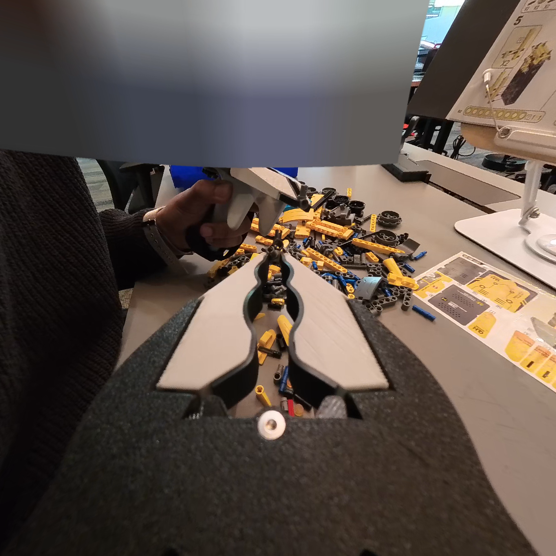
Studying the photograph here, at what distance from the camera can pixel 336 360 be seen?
0.071m

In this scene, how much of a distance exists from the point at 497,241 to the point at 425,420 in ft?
1.351

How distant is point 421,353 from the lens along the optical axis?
0.731ft

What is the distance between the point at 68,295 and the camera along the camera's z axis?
0.181 metres

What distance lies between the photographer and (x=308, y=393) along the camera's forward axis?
7.3cm

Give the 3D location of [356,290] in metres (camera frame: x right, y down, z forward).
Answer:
(0.092, 0.015, 0.274)

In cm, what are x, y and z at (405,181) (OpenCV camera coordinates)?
(28.8, -21.7, 52.6)

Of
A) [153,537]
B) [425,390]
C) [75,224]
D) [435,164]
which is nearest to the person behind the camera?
[153,537]

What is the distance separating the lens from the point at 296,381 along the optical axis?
7.6 cm

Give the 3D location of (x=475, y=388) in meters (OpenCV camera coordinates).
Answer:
(0.166, 0.093, 0.197)

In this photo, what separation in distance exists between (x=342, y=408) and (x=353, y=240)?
0.998 feet

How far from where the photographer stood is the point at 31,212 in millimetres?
161

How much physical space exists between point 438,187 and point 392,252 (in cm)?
31.1

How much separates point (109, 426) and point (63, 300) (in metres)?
0.176

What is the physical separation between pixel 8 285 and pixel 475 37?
55.0cm

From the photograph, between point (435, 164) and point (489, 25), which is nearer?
point (489, 25)

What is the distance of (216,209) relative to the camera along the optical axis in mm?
245

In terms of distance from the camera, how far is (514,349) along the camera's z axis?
22.1cm

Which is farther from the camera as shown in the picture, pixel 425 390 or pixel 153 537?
pixel 425 390

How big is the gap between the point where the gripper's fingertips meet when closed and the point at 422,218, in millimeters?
371

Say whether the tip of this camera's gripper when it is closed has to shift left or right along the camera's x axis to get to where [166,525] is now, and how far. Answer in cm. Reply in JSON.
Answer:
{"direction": "left", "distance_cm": 1.9}

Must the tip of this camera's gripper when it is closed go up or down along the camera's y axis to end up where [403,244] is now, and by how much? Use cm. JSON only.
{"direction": "up", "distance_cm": 3.3}

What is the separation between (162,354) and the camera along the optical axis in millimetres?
73

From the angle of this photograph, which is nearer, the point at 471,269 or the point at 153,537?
the point at 153,537

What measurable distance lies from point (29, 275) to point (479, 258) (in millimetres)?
474

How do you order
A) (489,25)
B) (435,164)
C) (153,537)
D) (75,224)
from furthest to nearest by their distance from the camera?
(435,164) > (489,25) > (75,224) > (153,537)

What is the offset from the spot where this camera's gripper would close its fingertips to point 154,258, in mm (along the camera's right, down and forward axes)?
(-165, -12, 160)
